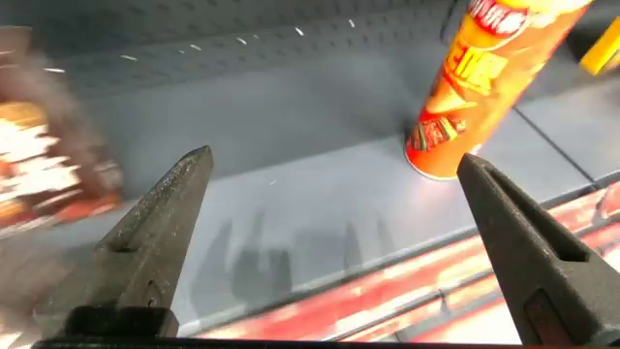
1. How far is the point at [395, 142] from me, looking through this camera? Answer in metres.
About 0.352 metres from the camera.
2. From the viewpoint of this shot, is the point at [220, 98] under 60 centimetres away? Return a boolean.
true
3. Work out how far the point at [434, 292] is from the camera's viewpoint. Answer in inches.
Depth: 10.1 inches.
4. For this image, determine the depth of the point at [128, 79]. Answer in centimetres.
The camera is 37.8 centimetres from the point at [128, 79].
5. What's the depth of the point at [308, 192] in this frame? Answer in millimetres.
Estimated at 307 millimetres.
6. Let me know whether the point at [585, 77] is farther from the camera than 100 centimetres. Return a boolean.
false
